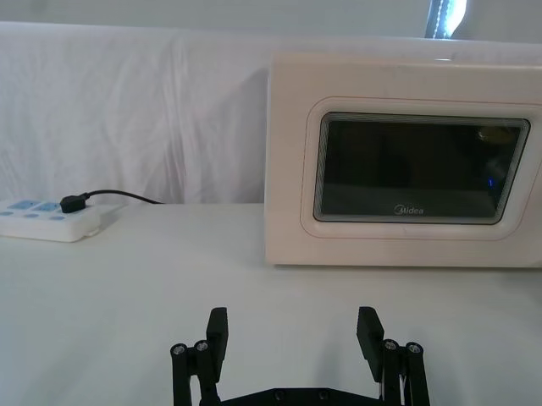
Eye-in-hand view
Prompt: Depth to the white power strip seen at (47, 222), please. In centimetres, please. Round it.
Response: Somewhere near 46 centimeters.

Prompt: Depth to pixel (384, 227), please. In centimetres, please. Round it.
Response: Somewhere near 40 centimeters.

Prompt: Depth to pixel (509, 170), please. In centimetres, please. Round it.
Response: Somewhere near 38 centimeters.

Prompt: Depth to pixel (449, 177), please. In centimetres, please. Round it.
Response: Somewhere near 38 centimeters.

Prompt: Depth to pixel (45, 105), please. In centimetres, please. Round it.
Response: Somewhere near 59 centimeters.

Prompt: Depth to pixel (402, 336), please. In centimetres, please. Round it.
Response: Somewhere near 32 centimeters.

Prompt: distance pixel (234, 175) and the white power strip seen at (47, 222)
In centimetres, please. Round it.
Response: About 33 centimeters.

Prompt: What's the depth of pixel (110, 211) in this frame (centimetres)? Round it.
Response: Its depth is about 58 centimeters.

